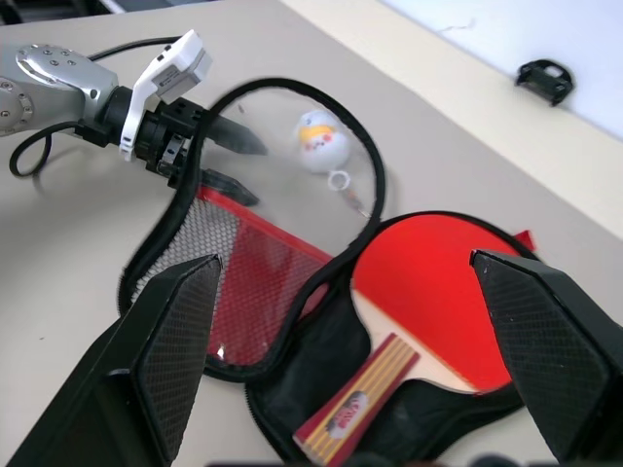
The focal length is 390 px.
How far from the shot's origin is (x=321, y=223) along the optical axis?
14.18 inches

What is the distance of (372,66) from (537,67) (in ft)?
0.868

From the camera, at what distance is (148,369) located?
6.4 cm

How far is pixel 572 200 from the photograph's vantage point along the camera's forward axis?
0.451m

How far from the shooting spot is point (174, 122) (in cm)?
33.4

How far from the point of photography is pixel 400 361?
0.277 meters

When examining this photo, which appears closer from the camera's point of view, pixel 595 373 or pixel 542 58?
pixel 595 373

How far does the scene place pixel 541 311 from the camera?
0.075m

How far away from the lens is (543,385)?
7.4cm

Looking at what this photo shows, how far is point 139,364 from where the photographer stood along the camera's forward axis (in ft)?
0.203

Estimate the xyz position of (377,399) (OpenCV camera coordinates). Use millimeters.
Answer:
(48, 112, 255)

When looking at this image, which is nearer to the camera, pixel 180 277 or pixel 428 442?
pixel 180 277

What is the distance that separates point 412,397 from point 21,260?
31.2cm

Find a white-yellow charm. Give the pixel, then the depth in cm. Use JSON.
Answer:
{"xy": [321, 141], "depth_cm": 43.3}

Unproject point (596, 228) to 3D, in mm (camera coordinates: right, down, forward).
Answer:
(327, -5, 423)

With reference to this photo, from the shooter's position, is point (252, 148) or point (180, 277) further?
point (252, 148)

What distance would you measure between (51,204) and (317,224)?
0.238 meters

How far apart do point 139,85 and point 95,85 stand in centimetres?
4.1
